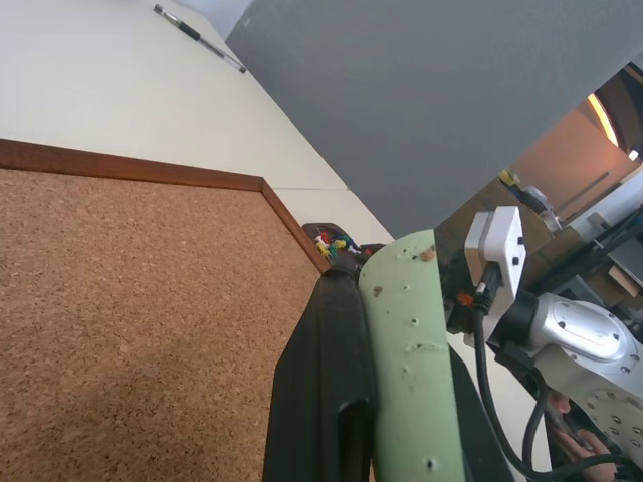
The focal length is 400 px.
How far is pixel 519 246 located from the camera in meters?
0.253

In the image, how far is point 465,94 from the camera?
25.50 inches

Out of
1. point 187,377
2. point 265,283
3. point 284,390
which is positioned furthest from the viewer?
point 265,283

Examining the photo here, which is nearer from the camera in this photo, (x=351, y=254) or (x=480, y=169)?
(x=351, y=254)

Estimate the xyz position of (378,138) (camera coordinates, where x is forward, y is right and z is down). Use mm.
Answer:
(696, 103, -192)

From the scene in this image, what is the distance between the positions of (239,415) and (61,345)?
7.8 cm

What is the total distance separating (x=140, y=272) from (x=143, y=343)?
0.041 m

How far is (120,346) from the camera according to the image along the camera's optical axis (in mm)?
160

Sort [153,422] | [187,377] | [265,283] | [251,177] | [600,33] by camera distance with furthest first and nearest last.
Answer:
[600,33] > [251,177] > [265,283] > [187,377] > [153,422]

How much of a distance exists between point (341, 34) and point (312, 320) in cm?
72.2

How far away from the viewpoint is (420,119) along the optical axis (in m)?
0.669

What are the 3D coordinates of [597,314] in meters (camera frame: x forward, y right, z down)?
(0.277, 0.197, 0.048)

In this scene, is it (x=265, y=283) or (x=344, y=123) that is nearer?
(x=265, y=283)

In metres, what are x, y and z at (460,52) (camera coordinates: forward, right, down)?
(0.627, 0.227, -0.313)

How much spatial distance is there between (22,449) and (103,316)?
2.23 inches

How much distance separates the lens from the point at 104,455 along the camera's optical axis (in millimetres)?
130

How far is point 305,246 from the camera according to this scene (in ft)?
1.111

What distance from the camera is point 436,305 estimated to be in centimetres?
6.8

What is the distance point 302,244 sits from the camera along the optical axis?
0.337 m

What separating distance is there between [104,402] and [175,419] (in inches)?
1.08

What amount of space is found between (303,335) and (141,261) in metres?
0.157

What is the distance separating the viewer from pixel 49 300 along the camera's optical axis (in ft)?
0.504

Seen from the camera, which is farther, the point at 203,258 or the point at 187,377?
the point at 203,258
